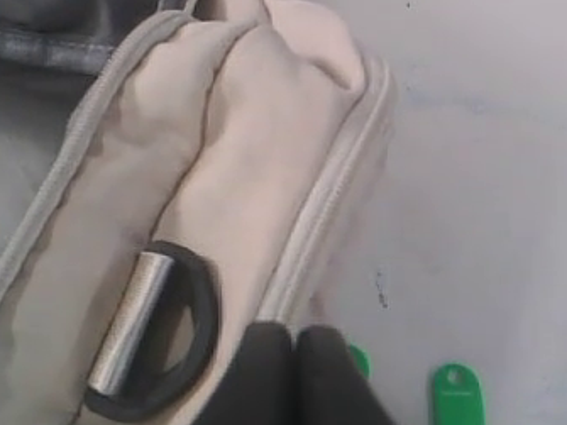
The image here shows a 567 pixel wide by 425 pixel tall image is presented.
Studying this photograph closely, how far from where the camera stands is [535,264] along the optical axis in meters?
0.40

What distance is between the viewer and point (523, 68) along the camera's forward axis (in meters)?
0.43

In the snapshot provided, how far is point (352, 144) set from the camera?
22.8 cm

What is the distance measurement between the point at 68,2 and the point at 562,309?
0.26 metres

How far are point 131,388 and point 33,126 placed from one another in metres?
0.15

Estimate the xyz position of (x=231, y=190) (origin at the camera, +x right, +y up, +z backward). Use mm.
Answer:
(-15, 6, -232)

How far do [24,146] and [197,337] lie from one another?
0.15 metres

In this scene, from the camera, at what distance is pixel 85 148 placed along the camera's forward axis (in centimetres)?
23.7

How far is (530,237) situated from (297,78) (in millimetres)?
208

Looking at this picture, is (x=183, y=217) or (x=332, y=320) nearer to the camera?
(x=183, y=217)

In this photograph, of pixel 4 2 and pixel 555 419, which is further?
pixel 555 419

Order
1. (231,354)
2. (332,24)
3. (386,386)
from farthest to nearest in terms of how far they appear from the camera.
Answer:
(386,386) → (332,24) → (231,354)

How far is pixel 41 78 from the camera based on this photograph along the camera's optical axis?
11.62 inches

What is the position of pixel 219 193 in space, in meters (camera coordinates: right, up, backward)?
(-0.018, 0.005, -0.234)

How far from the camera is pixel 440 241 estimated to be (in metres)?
0.40

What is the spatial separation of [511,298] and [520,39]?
0.14 meters

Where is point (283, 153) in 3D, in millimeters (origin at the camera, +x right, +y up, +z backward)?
(0, 16, -227)

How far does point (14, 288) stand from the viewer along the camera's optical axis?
223 mm

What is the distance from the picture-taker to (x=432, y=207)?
15.80 inches

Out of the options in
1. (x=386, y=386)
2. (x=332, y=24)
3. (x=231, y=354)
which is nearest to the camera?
(x=231, y=354)

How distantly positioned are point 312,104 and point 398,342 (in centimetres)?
18.0

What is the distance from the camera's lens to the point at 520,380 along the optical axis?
0.38 m

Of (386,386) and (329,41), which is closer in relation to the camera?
(329,41)
